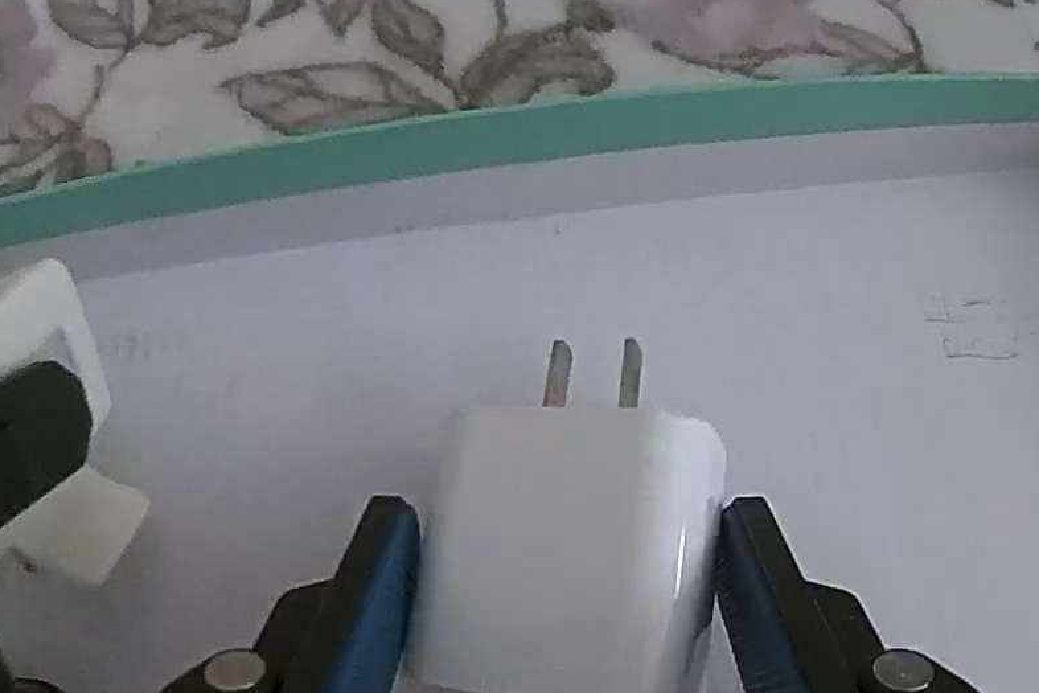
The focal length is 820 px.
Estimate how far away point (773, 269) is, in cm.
15.8
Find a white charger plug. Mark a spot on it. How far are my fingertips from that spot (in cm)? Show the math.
Where the fingertips would meet: at (564, 527), depth ≈ 12.9 cm
White charger plug: at (569, 527), depth ≈ 10.7 cm
Forward = object depth - fingertip depth = 10.7 - 12.9 = -2.2 cm
Right of the fingertips ≈ 0.0 cm
Down from the fingertips ≈ -0.6 cm
Distance = √(forward² + right² + down²) = √((-2.2)² + 0.0² + (-0.6)²) = 2.3 cm
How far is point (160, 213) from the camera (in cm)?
15.1
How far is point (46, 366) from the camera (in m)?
0.111
